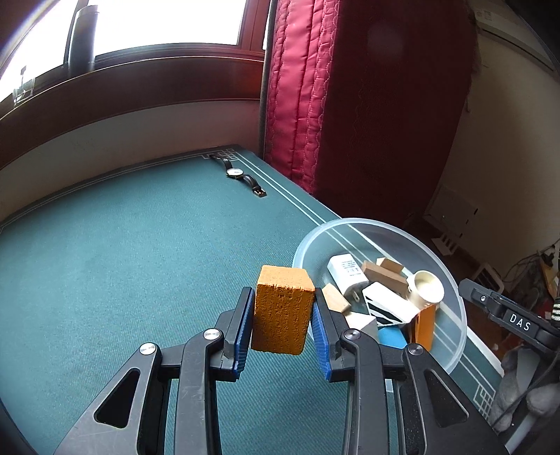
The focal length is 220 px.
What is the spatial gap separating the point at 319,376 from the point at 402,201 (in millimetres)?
753

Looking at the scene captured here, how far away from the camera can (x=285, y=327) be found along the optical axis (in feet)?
0.347

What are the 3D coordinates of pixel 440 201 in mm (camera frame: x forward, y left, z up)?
(1461, -1371, 307)

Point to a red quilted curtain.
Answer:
(315, 105)

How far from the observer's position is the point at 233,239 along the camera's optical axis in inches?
10.18

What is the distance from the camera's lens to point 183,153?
1.418ft

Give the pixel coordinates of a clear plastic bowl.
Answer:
[455,336]

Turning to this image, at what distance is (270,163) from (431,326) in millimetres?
432

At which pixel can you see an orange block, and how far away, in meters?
[282,308], 0.105 meters

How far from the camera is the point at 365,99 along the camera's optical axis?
0.310 meters

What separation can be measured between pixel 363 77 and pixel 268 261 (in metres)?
0.346

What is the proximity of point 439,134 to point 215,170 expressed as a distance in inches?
41.49

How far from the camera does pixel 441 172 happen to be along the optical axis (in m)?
1.270

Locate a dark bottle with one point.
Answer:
(81,35)

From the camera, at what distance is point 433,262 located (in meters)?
0.245

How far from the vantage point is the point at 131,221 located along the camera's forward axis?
0.250m

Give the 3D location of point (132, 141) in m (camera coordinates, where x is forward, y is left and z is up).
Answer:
(0.346, 0.313, 0.201)

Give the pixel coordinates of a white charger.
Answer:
(346, 271)

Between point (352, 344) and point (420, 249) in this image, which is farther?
point (420, 249)

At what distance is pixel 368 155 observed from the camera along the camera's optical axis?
40.2 cm

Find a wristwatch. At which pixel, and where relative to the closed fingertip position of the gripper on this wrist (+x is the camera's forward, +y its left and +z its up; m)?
[237,172], offset (0.245, 0.077, 0.151)

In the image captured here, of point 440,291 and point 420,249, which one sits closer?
point 440,291

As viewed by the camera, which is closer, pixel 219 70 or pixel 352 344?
pixel 352 344
